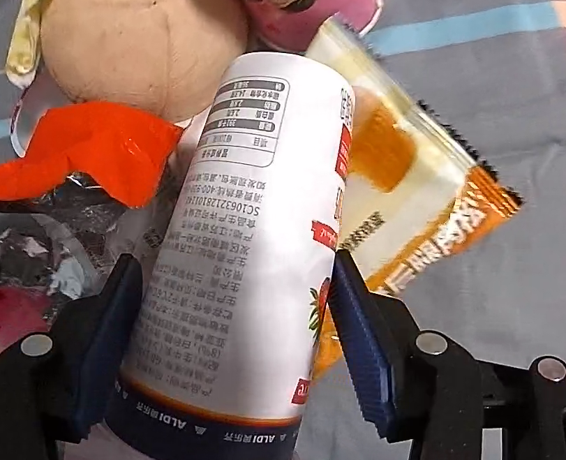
Q1. So how far away from us is the white paper cup at x=242, y=236 in this picture?
Options: 9.9 centimetres | 6.2 centimetres | 3.8 centimetres | 16.0 centimetres
A1. 9.9 centimetres

Q2. From where this photo was taken, how far away is the tan coconut at x=141, y=34?
Options: 15.1 centimetres | 7.6 centimetres
A2. 15.1 centimetres

Q3. which one is more distant the surface at x=414, y=405 or the tabletop at x=556, y=97
Options: the tabletop at x=556, y=97 | the surface at x=414, y=405
A3. the tabletop at x=556, y=97

Q4. Is the orange-red foil wrapper at x=82, y=153 further back in the scene than the yellow-and-orange snack bag at x=410, y=181?
Options: Yes | No
A4. No

Q5. delta depth the surface at x=368, y=232 vs the surface at x=312, y=366?
Options: 1.3 centimetres | 2.6 centimetres | 5.3 centimetres
A5. 5.3 centimetres

Q6. Tell me the distance from the viewpoint to the surface at x=199, y=318.
Options: 9.6 centimetres | 4.7 centimetres | 2.3 centimetres
A6. 9.6 centimetres

Q7. Check: the surface at x=353, y=66 nearer than 9 centimetres to camera?
Options: No | Yes
A7. No

Q8. Which one is more in the foreground, the surface at x=29, y=95 or the surface at x=426, y=121?
Options: the surface at x=29, y=95 | the surface at x=426, y=121
A8. the surface at x=426, y=121

